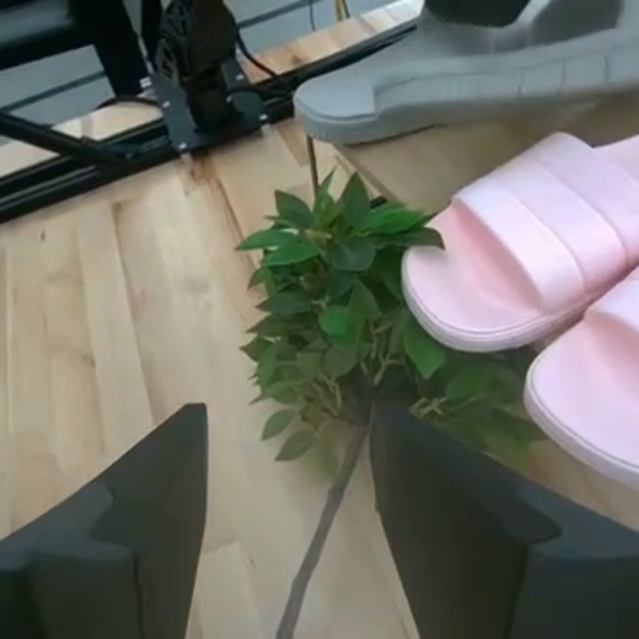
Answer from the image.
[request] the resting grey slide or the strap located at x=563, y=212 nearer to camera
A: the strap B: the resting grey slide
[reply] A
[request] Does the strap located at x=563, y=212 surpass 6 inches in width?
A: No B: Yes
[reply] A
